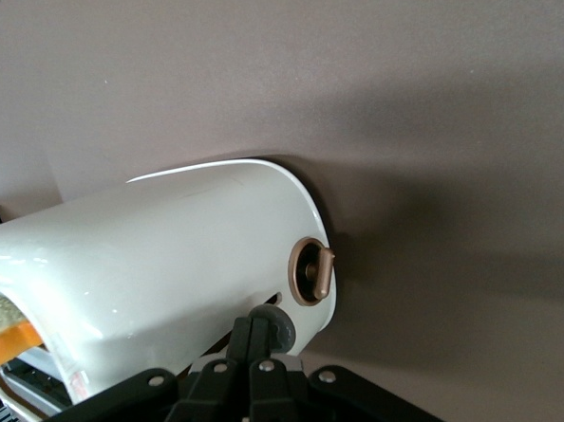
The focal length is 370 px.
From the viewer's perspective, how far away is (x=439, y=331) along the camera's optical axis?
22.6 cm

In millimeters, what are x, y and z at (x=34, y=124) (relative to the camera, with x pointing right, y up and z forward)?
(-299, 104, 437)

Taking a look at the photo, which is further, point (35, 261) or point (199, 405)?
point (35, 261)

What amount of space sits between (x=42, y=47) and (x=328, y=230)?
1.167 ft

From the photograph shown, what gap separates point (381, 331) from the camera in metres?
0.250

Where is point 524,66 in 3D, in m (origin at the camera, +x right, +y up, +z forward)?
(0.108, 0.064, 0.162)

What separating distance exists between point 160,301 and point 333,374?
0.240ft

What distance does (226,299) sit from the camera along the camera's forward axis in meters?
0.164

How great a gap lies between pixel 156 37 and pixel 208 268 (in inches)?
8.20

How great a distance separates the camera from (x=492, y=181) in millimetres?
183

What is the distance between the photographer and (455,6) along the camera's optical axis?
16.9cm

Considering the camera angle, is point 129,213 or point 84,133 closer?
point 129,213

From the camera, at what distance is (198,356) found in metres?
0.151

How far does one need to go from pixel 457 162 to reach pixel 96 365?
0.615ft

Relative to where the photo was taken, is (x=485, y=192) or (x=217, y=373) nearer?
(x=217, y=373)

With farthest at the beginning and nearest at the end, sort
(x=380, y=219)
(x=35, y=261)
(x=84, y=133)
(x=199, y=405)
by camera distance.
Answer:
(x=84, y=133), (x=380, y=219), (x=35, y=261), (x=199, y=405)

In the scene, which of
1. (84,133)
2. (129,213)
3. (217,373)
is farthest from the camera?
(84,133)

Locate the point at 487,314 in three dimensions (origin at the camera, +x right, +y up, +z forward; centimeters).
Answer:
(11.6, -5.9, 20.5)

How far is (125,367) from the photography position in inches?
5.25

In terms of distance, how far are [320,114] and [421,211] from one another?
8.3cm

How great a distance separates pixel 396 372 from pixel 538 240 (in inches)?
5.18

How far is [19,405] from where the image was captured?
0.770 ft

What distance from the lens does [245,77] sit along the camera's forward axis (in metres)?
0.246
